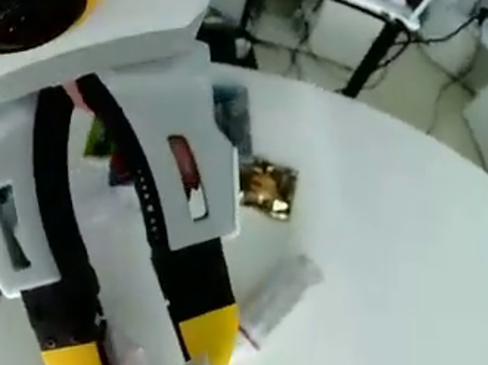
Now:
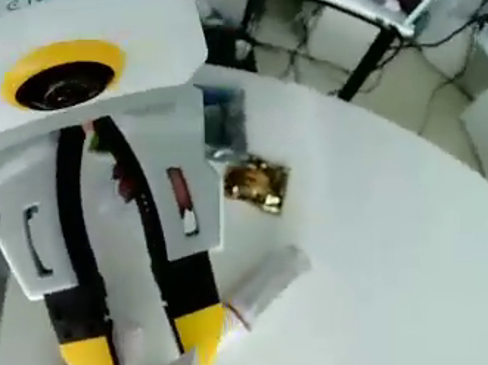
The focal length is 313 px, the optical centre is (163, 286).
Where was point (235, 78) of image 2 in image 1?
[236, 76]
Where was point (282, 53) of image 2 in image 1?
[283, 51]
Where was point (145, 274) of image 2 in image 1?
[146, 284]
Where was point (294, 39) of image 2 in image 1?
[294, 36]
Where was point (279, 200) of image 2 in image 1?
[287, 206]
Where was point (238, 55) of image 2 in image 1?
[238, 54]
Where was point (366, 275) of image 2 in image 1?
[376, 283]
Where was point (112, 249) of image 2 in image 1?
[111, 259]
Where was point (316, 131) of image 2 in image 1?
[323, 131]
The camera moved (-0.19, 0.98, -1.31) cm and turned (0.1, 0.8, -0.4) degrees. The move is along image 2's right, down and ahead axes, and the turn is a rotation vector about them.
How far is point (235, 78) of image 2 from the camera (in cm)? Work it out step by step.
Same point in image 1: (236, 76)
Lens distortion: too large to triangulate
Depth by eye ~ 32.3 cm
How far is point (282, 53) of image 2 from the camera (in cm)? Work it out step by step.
Same point in image 1: (283, 51)
Lens distortion: too large to triangulate
Depth by eye ~ 135.9 cm
